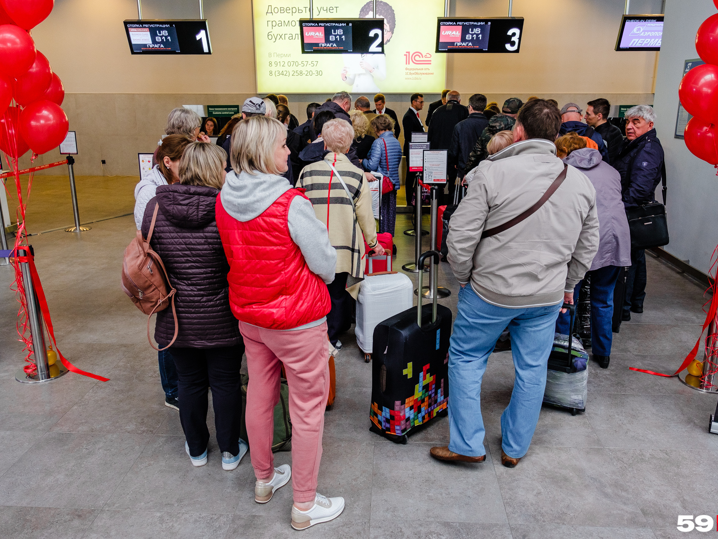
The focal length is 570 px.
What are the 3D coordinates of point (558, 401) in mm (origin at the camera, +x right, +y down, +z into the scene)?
(1112, 737, 3129)

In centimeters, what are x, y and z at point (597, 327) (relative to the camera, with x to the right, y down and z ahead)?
(157, 38, 369)

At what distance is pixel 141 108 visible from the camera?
12068mm

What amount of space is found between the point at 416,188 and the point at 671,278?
2.71 m

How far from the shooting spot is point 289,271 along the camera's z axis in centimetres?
210

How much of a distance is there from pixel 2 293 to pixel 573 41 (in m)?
10.7

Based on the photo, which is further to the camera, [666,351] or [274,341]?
[666,351]

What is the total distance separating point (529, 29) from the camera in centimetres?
1122

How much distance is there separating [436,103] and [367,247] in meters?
6.25

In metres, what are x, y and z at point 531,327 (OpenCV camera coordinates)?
(0.76, 0.25, 2.47)

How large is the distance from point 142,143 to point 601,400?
11384mm

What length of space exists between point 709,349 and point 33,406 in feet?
13.2

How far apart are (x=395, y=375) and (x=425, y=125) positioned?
8914mm

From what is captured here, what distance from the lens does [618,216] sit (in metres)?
3.51

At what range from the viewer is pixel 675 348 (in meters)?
3.98

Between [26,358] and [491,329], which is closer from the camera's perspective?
[491,329]

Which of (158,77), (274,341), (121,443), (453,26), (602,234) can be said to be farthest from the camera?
(158,77)

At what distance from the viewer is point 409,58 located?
37.2ft

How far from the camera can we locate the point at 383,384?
2.75 m

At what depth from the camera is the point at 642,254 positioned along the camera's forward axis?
4582mm

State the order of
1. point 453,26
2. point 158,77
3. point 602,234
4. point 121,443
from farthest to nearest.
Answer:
point 158,77
point 453,26
point 602,234
point 121,443

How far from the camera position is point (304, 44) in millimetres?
9176
